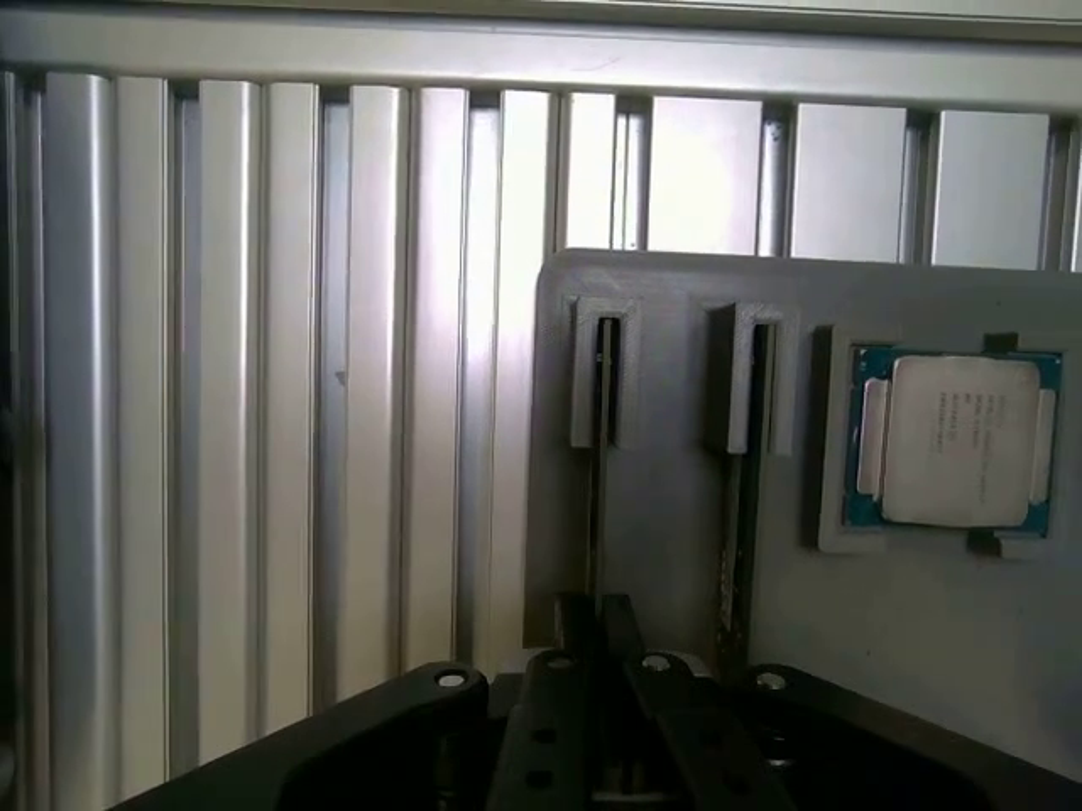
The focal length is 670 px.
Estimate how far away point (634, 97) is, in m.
0.181
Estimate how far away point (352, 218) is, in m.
0.180
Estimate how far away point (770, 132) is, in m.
0.182
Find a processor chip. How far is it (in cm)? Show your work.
Pixel: (952, 429)
Opposite edges: (851, 433), (1050, 444)
Apparent span = √((1050 - 851)² + (444 - 433)²) = 199 px
True span ≈ 5.1 cm
Distance = focal length × true span / apparent span = 670 × 5.1 / 199 = 17.2 cm
